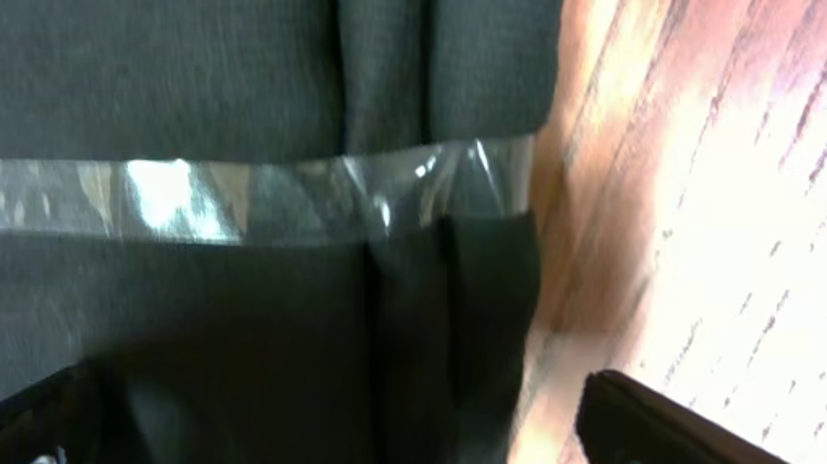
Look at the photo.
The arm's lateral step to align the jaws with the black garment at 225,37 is 18 millimeters to the left.
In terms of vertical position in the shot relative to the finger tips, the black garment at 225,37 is further up.
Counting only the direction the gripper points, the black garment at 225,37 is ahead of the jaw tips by 14 millimeters.
